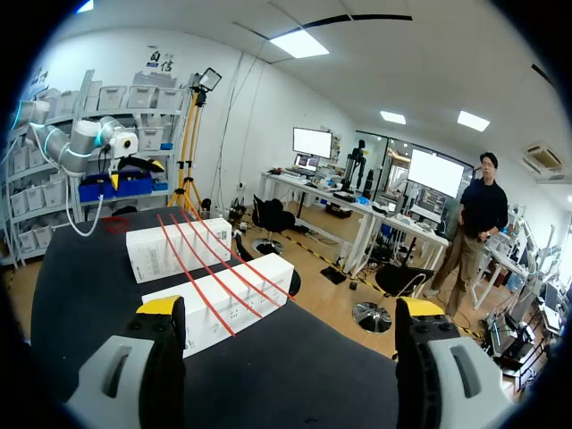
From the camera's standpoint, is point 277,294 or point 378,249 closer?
point 277,294

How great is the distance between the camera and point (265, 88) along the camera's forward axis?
2.62m

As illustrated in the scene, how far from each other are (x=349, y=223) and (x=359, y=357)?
11.533 feet

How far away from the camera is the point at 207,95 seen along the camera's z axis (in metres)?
1.97

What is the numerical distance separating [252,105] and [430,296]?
368.1 cm

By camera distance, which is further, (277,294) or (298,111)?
(298,111)

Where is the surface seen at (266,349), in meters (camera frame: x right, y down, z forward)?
(-0.043, 0.233, 0.274)

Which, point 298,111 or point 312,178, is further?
point 298,111

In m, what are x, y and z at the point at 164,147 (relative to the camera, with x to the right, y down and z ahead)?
(-1.334, -0.751, 1.570)

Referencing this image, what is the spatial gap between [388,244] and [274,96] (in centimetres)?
312.6

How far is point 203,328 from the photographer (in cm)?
22.5

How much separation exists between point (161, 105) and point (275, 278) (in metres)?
1.94

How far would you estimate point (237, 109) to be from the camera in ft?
7.95

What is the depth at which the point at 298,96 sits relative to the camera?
324.6 cm

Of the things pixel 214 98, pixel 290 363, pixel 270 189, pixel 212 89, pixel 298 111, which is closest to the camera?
pixel 290 363

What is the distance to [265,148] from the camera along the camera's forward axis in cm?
317.1

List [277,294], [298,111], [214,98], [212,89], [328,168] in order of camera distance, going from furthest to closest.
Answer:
[328,168]
[298,111]
[214,98]
[212,89]
[277,294]

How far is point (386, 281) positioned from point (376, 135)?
550.9 centimetres

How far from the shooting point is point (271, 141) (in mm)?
3198

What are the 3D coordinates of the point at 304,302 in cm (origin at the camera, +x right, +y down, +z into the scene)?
(11.1, 68.3, 142.9)

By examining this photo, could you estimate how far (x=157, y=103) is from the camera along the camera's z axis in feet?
3.95

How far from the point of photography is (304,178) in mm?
2507

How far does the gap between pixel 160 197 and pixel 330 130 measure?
4.19 metres
